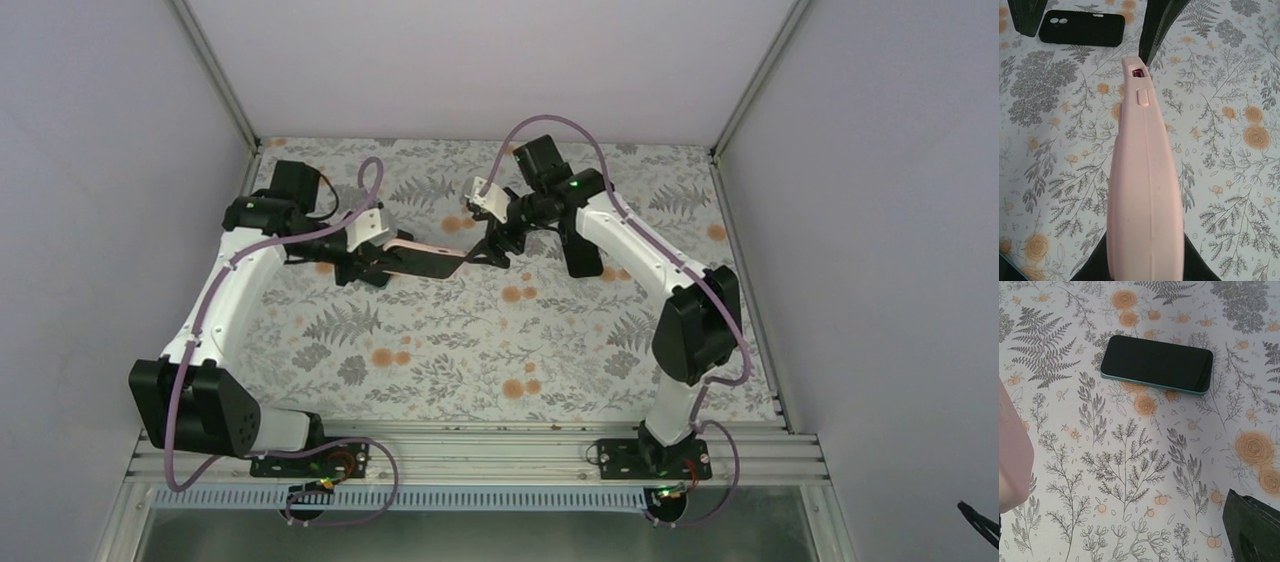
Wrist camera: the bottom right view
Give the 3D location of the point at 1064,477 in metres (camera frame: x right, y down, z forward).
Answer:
(-0.090, 0.067, 0.292)

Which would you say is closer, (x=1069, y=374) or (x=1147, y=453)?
(x=1147, y=453)

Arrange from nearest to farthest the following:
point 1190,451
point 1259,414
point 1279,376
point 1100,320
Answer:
point 1190,451, point 1259,414, point 1279,376, point 1100,320

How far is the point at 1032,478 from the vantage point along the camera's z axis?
28.9cm

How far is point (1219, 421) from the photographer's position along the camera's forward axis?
32.9 cm

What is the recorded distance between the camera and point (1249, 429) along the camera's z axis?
0.33 metres

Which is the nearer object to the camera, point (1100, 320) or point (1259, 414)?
point (1259, 414)

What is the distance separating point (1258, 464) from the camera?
0.31 m

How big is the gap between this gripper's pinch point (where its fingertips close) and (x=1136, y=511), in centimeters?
20.0

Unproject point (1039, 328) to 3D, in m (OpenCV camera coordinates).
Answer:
(-0.154, -0.142, 0.371)

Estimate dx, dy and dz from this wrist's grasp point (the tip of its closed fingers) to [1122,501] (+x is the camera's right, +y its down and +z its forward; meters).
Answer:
(-0.012, 0.057, 0.192)

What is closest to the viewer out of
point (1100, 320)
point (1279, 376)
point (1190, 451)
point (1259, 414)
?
point (1190, 451)

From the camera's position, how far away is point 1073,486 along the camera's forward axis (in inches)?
11.35

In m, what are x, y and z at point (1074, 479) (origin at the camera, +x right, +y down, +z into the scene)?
(-0.078, 0.069, 0.292)

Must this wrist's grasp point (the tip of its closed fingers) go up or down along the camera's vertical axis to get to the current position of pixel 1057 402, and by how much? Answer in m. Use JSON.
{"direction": "up", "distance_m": 0.060}

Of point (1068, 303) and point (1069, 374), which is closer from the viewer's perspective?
point (1069, 374)

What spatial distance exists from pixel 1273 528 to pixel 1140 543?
0.733ft

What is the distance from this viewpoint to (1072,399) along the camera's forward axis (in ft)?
1.08

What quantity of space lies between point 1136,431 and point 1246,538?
0.23 m

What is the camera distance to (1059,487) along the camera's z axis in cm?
28.7

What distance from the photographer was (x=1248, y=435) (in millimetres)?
324

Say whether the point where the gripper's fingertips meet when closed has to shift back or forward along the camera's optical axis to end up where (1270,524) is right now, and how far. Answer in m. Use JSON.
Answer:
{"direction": "back", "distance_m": 0.018}

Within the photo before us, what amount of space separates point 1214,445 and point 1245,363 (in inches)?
5.17

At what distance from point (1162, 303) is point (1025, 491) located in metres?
0.38

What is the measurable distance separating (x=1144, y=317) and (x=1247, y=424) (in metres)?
0.21

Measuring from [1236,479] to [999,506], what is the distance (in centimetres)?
27.4

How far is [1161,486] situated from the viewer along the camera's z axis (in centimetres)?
29.5
